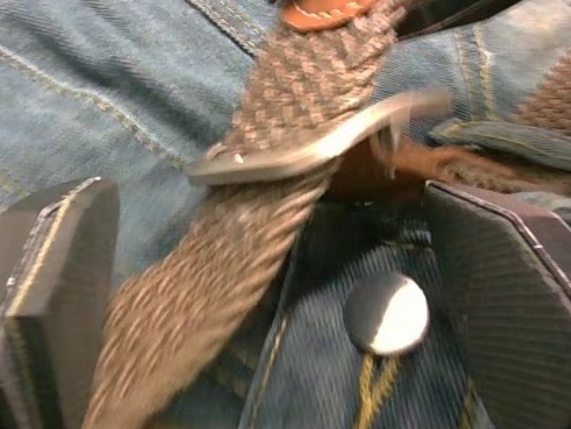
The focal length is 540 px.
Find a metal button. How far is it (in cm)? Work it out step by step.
Pixel: (386, 305)
Opposite edges: (346, 321), (428, 308)
Apparent size = √((428 - 346)² + (321 - 308)²) = 83 px
Real size ≈ 1.7 cm
Depth = focal length × real size / apparent size = 540 × 1.7 / 83 = 11.1 cm
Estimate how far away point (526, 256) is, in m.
0.070
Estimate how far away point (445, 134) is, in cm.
15.4
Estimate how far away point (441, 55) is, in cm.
18.2
